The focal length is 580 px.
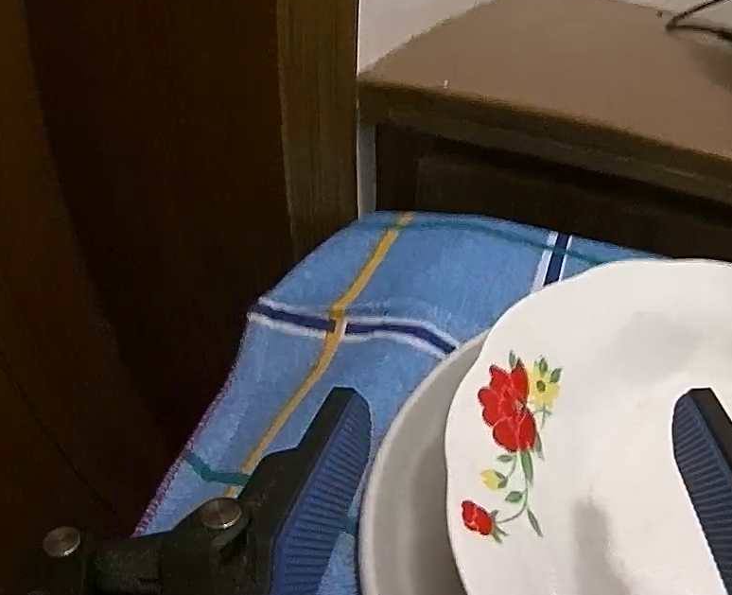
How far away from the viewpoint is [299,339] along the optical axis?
238mm

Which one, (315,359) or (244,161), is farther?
(244,161)

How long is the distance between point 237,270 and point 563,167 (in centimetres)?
19.0

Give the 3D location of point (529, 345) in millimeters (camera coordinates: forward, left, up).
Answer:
(162, -46, -14)

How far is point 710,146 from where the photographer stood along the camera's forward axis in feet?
0.82

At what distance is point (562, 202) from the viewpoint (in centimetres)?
30.2

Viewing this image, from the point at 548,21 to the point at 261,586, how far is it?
475 mm

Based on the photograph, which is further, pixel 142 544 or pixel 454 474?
pixel 454 474

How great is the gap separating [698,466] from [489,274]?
0.507 feet

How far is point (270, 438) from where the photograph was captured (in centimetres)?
19.8

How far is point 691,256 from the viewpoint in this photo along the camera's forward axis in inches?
11.03

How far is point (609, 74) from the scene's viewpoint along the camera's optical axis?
32.6 centimetres

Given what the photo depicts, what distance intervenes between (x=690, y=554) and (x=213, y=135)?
268mm

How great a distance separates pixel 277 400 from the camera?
0.718 feet

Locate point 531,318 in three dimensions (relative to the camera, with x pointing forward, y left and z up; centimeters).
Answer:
(16.6, -4.9, -0.6)

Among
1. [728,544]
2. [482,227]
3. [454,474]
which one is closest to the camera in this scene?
[728,544]

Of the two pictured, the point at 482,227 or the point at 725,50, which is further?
the point at 725,50

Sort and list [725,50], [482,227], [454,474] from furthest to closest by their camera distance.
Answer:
1. [725,50]
2. [482,227]
3. [454,474]

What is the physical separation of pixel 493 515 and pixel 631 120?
0.754ft

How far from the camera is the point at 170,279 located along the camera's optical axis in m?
0.37

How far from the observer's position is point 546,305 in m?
0.17

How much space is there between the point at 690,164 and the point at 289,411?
0.22m

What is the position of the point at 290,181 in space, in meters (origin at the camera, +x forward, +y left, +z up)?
(0.275, 0.037, 0.055)
